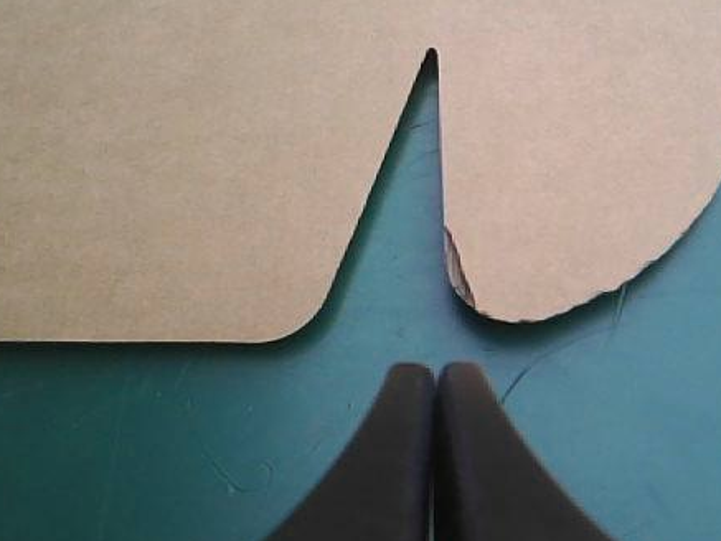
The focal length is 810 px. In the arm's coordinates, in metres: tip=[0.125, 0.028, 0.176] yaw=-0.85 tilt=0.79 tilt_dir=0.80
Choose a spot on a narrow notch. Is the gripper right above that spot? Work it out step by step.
Narrow notch: pixel (433, 56)
Going straight down, the gripper lands at: (452, 484)
Offset right in the image ≈ -0.006 m
Offset up in the image ≈ 0.128 m
Image right, in the arm's axes = (cos(yaw), sin(yaw)) = (cos(-0.85), sin(-0.85)) = (0.660, -0.751)
Image up, in the arm's axes = (-sin(yaw), cos(yaw)) = (0.751, 0.660)
Move = offset right × image right + offset up × image up = -0.006 × (0.660, -0.751) + 0.128 × (0.751, 0.660) = (0.092, 0.089) m
Goal = tip + move = (0.125, 0.028) + (0.092, 0.089) = (0.217, 0.117) m
Length of the move = √(0.092² + 0.089²) = 0.128 m
Lined up (within 0.02 m)? 0.128 ≥ 0.02, so no
